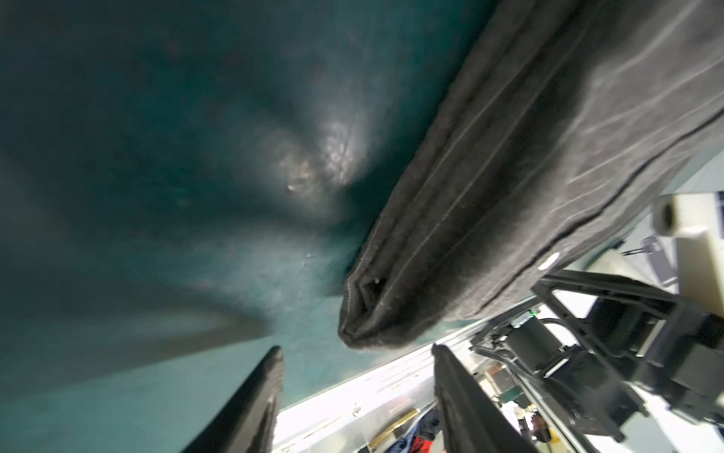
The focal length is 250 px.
Q: For the fingers to point straight at the cloth at 582,106, how much horizontal and vertical travel is needed?
A: right 44 millimeters; up 84 millimeters
